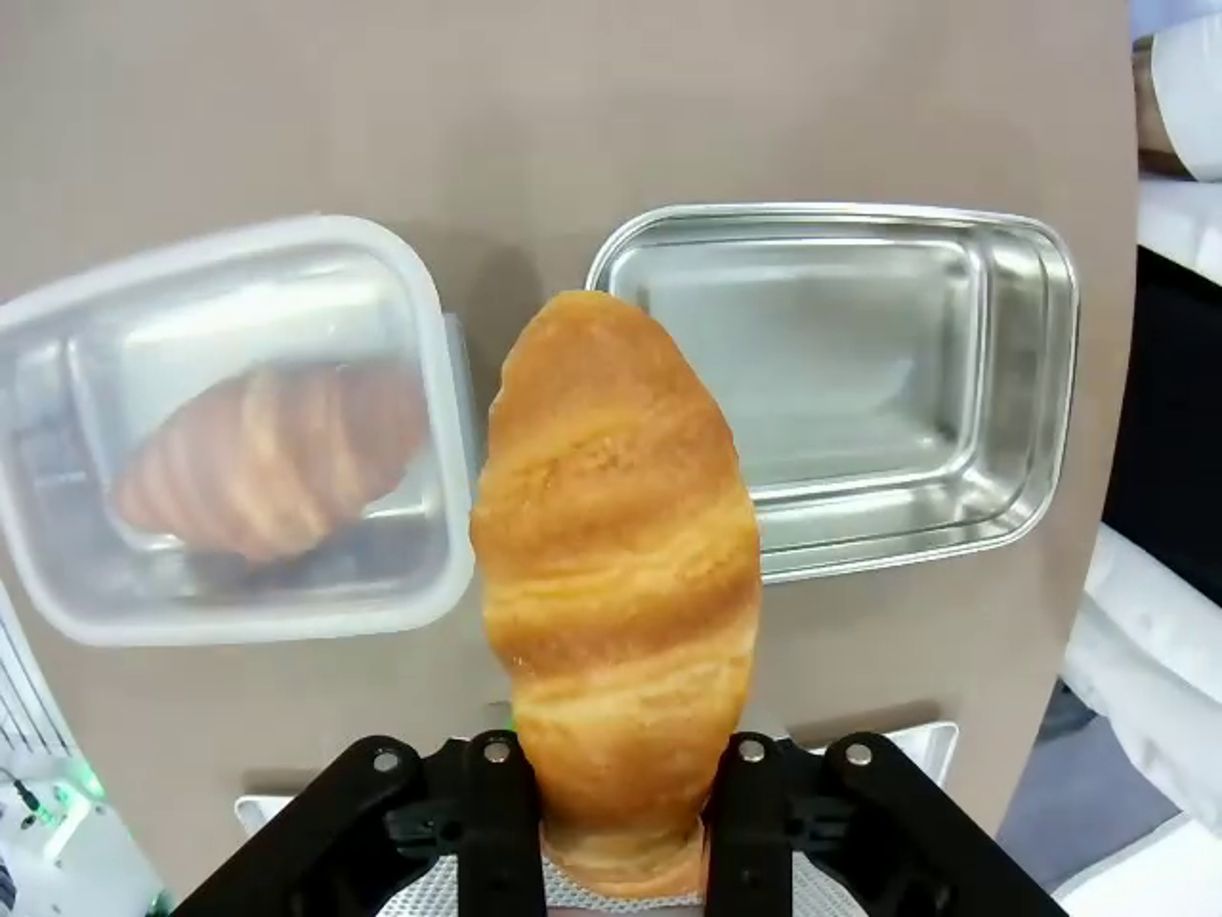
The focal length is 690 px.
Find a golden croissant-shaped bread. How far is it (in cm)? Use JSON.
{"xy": [613, 520], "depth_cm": 9.8}
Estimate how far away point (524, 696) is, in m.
0.101
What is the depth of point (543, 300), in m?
0.250
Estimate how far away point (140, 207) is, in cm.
21.6
